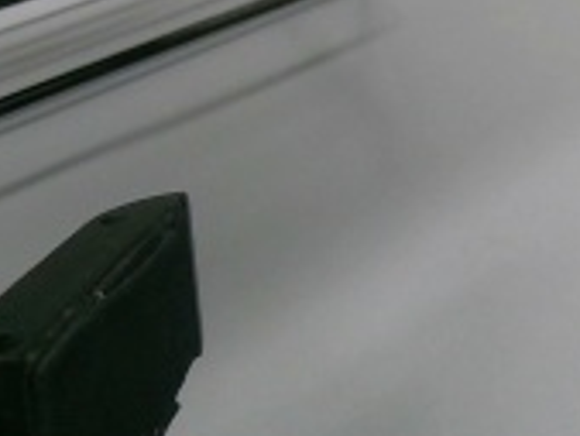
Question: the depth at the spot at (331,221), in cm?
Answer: ~18.7 centimetres

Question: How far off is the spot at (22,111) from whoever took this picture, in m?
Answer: ~0.213 metres

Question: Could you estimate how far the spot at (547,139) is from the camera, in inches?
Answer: ~7.8 inches

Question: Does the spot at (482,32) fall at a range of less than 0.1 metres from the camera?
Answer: no

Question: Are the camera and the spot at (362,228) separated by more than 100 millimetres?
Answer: yes

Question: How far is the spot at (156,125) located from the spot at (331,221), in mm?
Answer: ~56 millimetres

